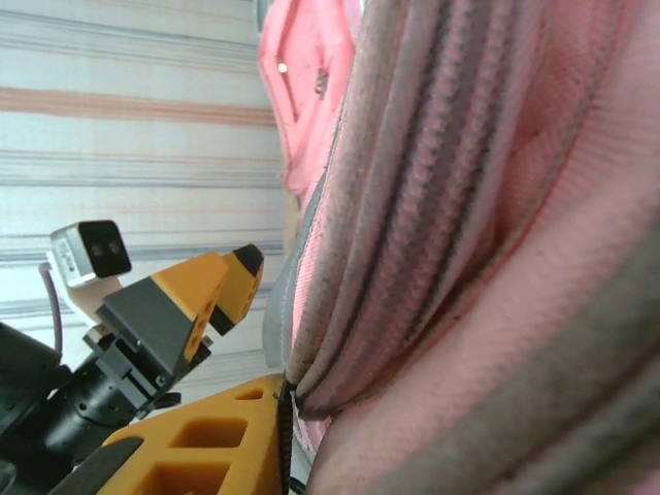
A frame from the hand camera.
* **camera distance difference pixel (219, 112) vs pixel (135, 456):** 0.604 m
* **pixel (255, 371) z-depth:** 0.706 m
* **pixel (32, 58) depth (from camera):** 0.568 m
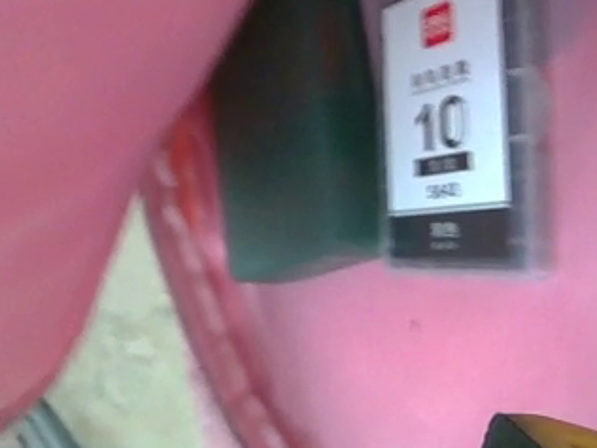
* **camera distance difference pixel (142, 380) vs pixel (274, 239):** 0.245 m
* **pixel (316, 146) z-depth:** 0.231 m
* **pixel (322, 278) depth (from camera):** 0.257 m
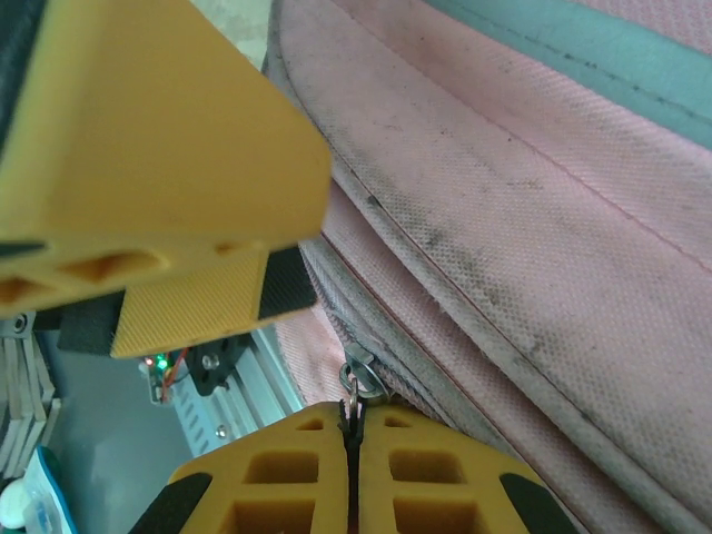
* **pixel (621, 399) z-depth:** 0.073 m
* **pixel (215, 465) depth (from camera):** 0.065 m
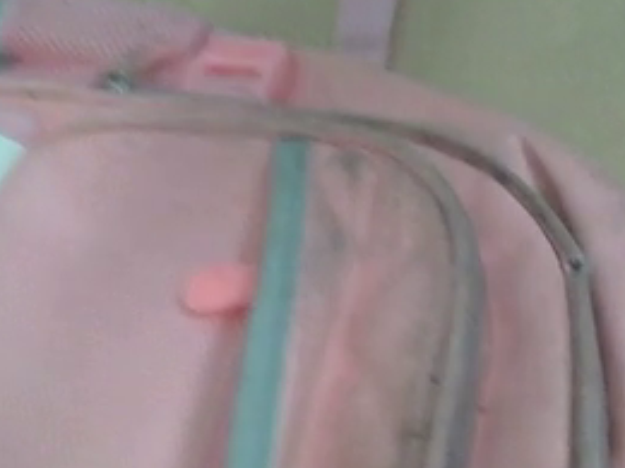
* **pixel (443, 140) z-depth:** 0.250 m
* **pixel (337, 306) depth (from camera):** 0.231 m
